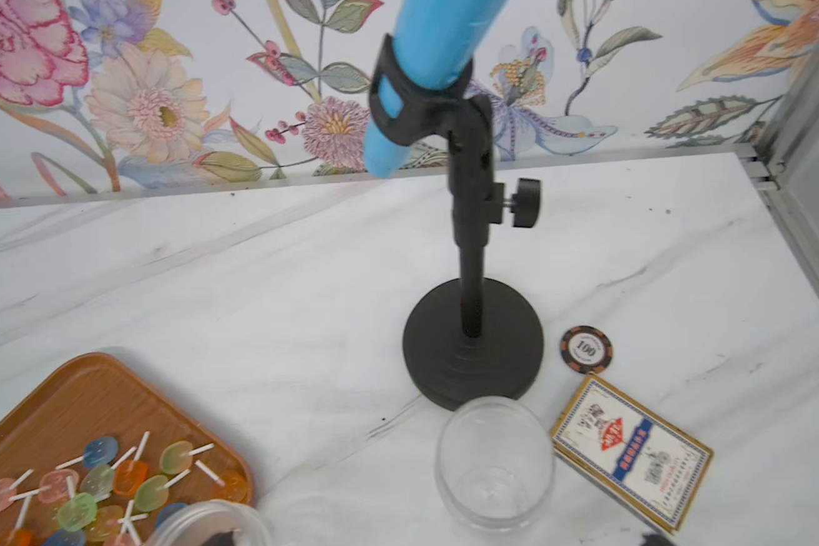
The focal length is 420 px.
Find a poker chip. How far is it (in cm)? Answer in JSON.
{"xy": [585, 346], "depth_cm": 33.0}
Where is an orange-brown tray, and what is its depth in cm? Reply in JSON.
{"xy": [94, 400], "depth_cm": 33.9}
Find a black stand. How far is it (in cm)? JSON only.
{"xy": [472, 330], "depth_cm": 31.2}
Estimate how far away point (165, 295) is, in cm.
39.5
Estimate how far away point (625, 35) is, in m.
0.38
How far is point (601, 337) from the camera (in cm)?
33.2
